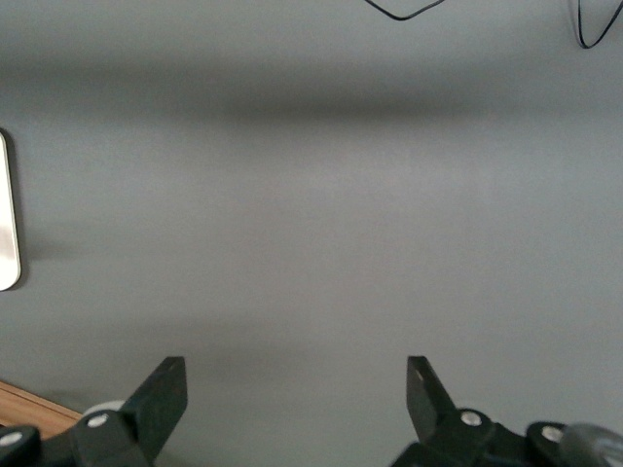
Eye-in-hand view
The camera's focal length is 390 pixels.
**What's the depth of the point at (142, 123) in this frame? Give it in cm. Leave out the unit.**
56.6

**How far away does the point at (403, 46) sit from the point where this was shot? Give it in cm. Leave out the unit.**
55.5

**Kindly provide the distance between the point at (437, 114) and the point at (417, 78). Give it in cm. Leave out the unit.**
6.0

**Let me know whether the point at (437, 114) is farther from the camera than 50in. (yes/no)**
No.

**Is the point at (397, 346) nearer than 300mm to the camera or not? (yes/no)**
No.

